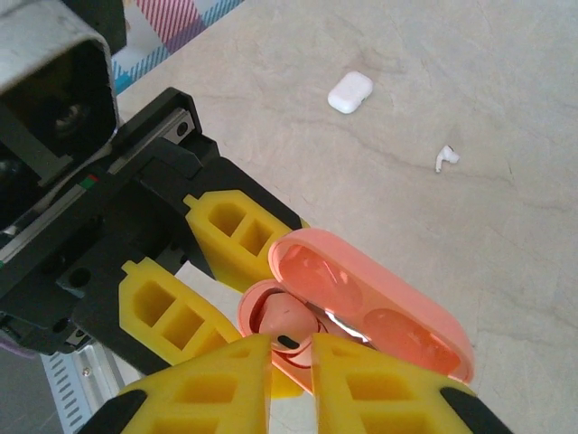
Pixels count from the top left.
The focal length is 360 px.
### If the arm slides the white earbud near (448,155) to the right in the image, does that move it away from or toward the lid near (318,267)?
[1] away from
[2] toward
1

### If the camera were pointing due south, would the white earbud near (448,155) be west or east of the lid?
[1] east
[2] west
2

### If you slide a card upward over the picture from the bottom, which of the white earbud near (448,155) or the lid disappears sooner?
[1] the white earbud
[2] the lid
2

